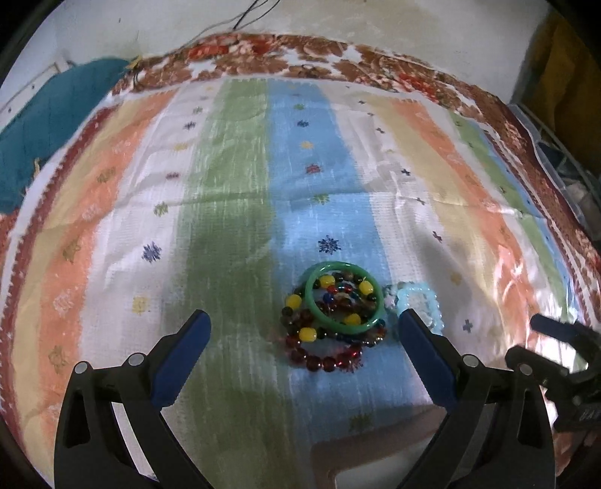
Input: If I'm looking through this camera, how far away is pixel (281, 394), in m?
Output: ~0.159 m
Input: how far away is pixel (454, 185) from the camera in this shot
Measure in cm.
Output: ~32.3 cm
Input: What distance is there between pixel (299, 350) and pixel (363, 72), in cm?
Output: ~72.6 cm
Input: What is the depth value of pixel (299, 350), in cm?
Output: ~17.8 cm
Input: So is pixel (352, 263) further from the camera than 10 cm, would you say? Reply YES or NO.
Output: YES
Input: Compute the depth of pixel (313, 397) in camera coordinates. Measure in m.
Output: ~0.161 m
